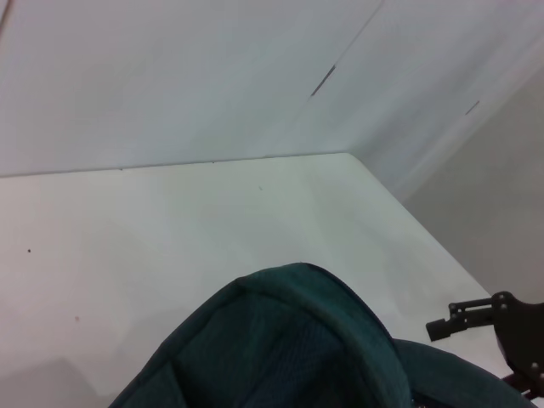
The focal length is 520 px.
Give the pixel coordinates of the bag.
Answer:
(289, 340)

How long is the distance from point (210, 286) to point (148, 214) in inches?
3.33

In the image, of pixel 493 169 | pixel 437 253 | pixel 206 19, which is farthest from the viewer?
pixel 493 169

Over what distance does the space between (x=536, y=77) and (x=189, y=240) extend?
3.940 ft

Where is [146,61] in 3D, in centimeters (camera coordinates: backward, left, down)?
(-37.9, 8.7, -10.6)

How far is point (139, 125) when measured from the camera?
43.9cm

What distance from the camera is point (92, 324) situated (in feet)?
1.140

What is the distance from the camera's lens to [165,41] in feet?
1.230

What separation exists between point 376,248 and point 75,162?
40.8cm

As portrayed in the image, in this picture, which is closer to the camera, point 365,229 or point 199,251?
point 199,251

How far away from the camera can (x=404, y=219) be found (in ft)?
2.661

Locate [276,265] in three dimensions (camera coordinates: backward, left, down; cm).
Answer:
(-52.3, -1.0, 6.0)

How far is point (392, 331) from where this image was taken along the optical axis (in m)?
0.567

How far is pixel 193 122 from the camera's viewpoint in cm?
48.7

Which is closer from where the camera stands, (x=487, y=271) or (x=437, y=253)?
(x=437, y=253)

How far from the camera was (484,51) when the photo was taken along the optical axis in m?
0.874

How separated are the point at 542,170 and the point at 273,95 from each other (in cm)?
109.5

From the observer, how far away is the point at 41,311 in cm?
33.2
